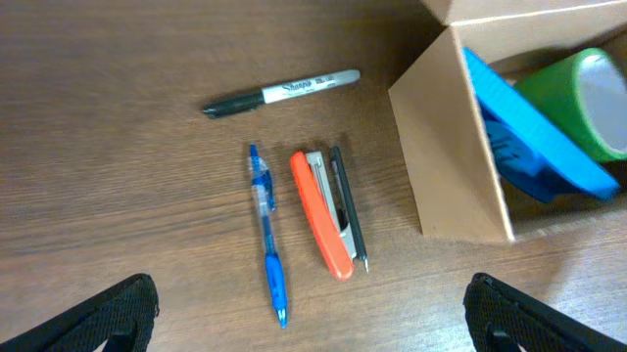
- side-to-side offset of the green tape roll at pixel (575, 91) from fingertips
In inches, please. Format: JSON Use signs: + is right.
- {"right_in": 7.5}
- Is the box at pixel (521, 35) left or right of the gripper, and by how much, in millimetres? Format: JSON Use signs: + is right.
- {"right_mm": 148}
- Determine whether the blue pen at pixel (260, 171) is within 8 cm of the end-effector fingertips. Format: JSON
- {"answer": false}
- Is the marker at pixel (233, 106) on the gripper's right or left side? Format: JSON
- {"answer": "left"}
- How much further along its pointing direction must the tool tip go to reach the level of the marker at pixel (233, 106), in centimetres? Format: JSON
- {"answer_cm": 18.8}
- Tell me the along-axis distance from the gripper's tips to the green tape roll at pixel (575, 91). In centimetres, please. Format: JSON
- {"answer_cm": 16.2}
